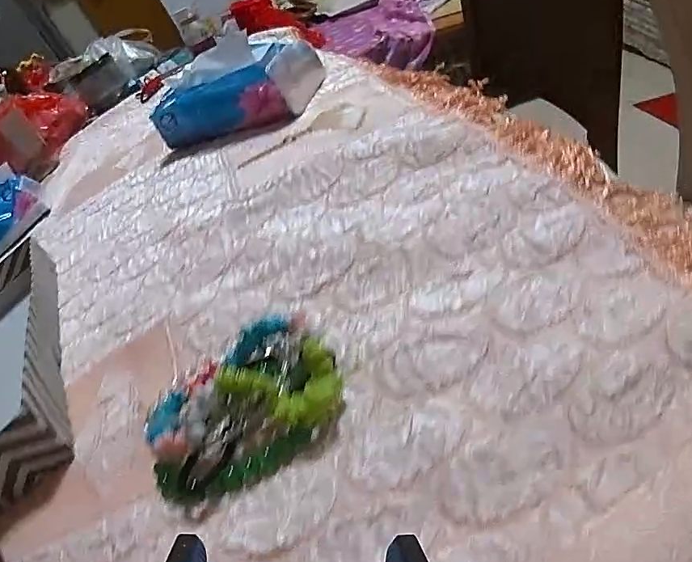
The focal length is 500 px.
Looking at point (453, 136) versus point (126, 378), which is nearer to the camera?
point (126, 378)

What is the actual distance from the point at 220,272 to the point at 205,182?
0.131m

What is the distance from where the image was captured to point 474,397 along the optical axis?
0.158m

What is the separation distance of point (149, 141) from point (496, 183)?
0.422 m

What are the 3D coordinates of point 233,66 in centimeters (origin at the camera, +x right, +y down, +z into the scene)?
(-8.7, -18.7, 39.0)

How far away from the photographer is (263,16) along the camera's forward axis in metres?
1.612

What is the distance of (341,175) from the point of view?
29.3 centimetres

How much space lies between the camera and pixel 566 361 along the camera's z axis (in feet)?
0.514

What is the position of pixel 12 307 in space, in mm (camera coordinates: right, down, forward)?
(-271, 6, 347)

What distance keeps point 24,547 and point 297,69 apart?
406 millimetres

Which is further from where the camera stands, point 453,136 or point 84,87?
point 84,87

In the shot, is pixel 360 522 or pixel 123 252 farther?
pixel 123 252

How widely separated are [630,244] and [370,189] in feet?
0.454

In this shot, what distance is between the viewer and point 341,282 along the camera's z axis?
0.222m

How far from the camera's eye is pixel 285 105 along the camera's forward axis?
0.392 metres

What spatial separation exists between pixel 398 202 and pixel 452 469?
5.84 inches

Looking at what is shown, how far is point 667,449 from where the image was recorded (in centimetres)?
12.2

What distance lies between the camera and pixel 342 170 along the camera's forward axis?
29.9cm

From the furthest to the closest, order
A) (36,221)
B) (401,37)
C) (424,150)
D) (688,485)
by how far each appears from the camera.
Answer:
(401,37), (36,221), (424,150), (688,485)

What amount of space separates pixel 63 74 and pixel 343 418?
1.094 meters

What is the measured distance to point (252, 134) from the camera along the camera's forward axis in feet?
1.325

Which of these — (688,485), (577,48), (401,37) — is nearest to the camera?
(688,485)

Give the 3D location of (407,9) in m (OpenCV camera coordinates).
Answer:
(0.282, -1.179, 1.895)
